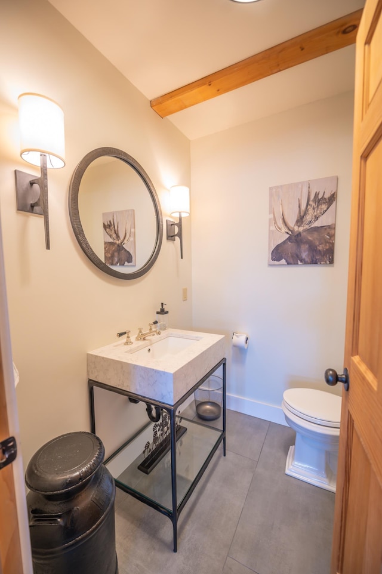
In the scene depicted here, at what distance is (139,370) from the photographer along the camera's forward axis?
1.11 m

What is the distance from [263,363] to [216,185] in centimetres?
167

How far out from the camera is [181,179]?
6.70ft

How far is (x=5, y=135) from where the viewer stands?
0.89 meters

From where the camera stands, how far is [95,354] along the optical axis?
48.5 inches

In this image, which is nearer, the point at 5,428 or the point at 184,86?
the point at 5,428

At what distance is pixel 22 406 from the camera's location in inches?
38.5

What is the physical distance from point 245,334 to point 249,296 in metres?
0.34

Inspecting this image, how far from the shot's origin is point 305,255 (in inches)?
69.1

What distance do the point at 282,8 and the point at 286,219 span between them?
112 centimetres

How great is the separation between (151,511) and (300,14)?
9.05 ft

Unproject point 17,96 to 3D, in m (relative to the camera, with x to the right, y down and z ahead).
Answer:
(-0.72, -0.79, 0.93)

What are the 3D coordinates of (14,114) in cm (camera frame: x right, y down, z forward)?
(-73, -71, 92)

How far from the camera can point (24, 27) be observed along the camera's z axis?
0.95 meters

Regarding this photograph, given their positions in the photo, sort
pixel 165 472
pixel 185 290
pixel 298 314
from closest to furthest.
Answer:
1. pixel 165 472
2. pixel 298 314
3. pixel 185 290

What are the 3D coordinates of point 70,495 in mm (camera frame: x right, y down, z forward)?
(-415, 716, 772)

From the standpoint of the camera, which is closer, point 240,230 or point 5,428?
point 5,428

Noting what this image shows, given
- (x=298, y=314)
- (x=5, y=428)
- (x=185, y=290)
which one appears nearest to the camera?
(x=5, y=428)

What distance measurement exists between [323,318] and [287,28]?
1.78m

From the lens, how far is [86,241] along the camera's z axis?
1.22 metres

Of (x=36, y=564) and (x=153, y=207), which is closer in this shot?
(x=36, y=564)

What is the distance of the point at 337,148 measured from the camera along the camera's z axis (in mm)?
1617

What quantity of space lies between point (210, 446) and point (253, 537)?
54cm
